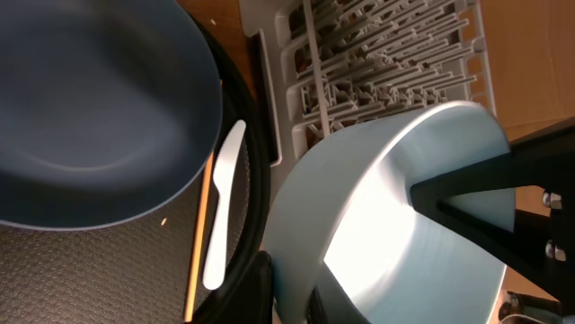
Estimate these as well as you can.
Q1. Determine whether the spot at pixel (x=214, y=157) is positioned farther from the camera than the spot at pixel (x=33, y=111). True or false?
A1. true

Q2. Depth estimate for the spot at pixel (x=360, y=175), please. No need to be exact.
A2. about 8 cm

Q3. Which is nearest the camera out of the spot at pixel (x=423, y=167) and the spot at pixel (x=82, y=68)?
A3. the spot at pixel (x=423, y=167)

Q4. Now find how far the spot at pixel (x=11, y=273) is from the spot at pixel (x=214, y=157). No need to be exact.
A4. about 17 cm

Q5. Does the spot at pixel (x=11, y=273) fall at a range of less than 40 cm from the camera? True or false?
A5. true

Q6. I'm wondering how far the spot at pixel (x=423, y=167) is from the spot at pixel (x=82, y=68). No need to be exact.
A6. about 27 cm

Q7. Estimate the camera's range to the spot at pixel (x=207, y=104). No need to be exact.
A7. about 27 cm

Q8. Calculate the distance from the spot at pixel (x=360, y=175) to the spot at pixel (x=207, y=104). No need to be exact.
A8. about 22 cm

